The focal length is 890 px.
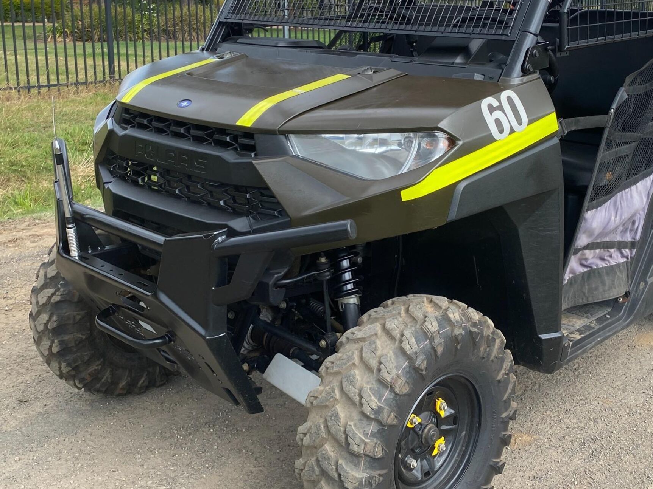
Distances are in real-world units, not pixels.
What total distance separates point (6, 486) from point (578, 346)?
6.88ft

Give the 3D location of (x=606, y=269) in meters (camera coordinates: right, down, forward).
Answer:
(1.13, 0.10, 3.50)

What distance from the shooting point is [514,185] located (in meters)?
2.74

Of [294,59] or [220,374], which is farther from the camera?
[294,59]

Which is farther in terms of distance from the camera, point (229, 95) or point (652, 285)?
point (652, 285)

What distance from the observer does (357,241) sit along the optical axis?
2.54 m

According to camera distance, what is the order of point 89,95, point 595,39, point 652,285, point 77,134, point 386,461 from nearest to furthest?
point 386,461 → point 595,39 → point 652,285 → point 77,134 → point 89,95

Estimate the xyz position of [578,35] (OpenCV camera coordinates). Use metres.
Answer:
(0.88, -0.73, 2.98)

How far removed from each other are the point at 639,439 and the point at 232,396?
5.40ft

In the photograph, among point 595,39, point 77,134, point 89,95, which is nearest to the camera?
point 595,39

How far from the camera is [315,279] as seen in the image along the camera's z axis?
9.47 feet

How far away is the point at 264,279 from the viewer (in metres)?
2.62

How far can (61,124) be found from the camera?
31.8 feet

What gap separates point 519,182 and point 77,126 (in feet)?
24.8

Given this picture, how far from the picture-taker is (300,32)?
3532 mm

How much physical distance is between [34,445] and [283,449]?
3.06 ft

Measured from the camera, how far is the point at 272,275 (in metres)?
2.62

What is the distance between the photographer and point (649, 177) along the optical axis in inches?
144

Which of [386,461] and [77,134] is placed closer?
[386,461]

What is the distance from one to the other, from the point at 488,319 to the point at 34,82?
1187 centimetres

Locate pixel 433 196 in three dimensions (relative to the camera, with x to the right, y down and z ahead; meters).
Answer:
(0.31, -0.14, 2.54)

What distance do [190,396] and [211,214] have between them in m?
1.35

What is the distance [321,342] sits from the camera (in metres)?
3.04
